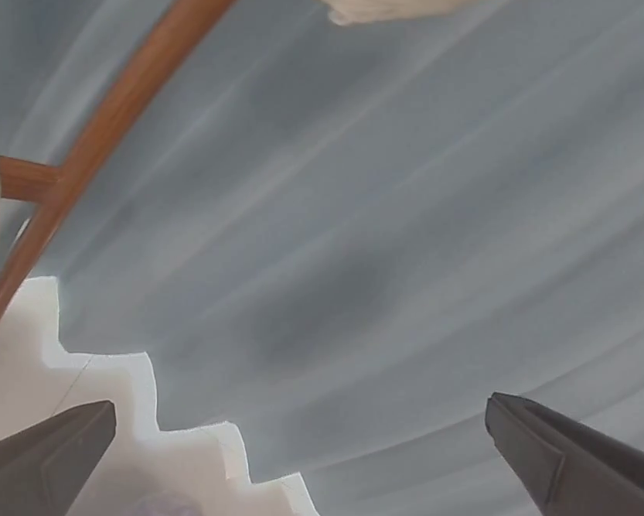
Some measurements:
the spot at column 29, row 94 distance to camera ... 34.4 cm
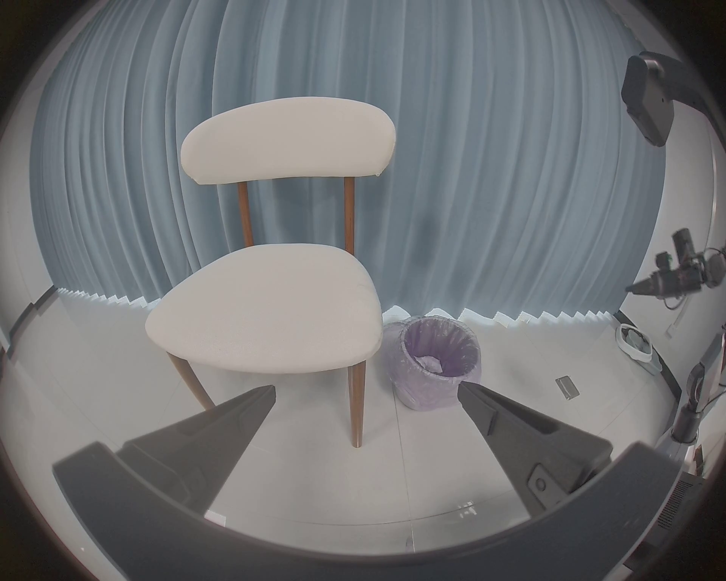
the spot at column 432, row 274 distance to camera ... 74.2 cm
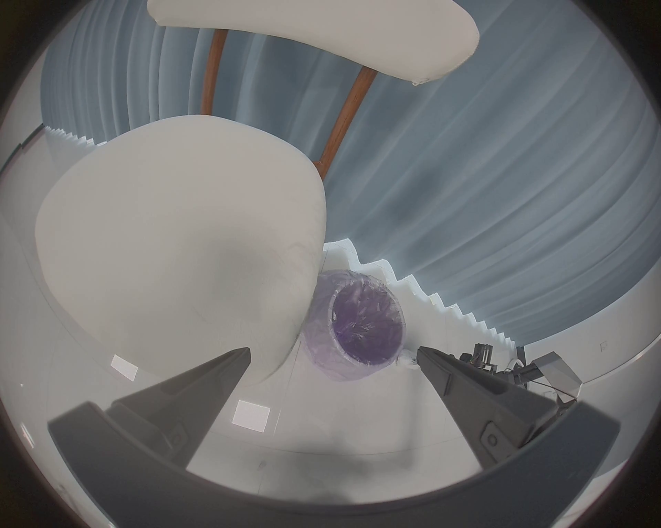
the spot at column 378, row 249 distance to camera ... 67.9 cm
